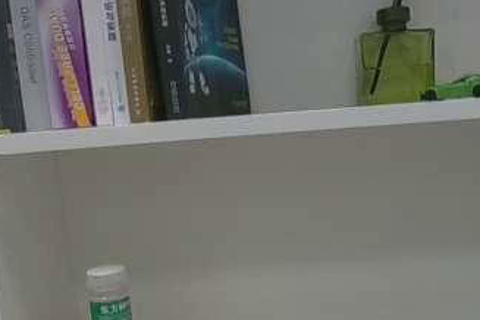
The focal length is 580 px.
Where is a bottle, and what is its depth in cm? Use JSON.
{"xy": [394, 55], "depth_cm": 70.3}
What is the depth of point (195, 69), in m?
0.59
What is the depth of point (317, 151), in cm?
76.3
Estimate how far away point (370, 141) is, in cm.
76.1
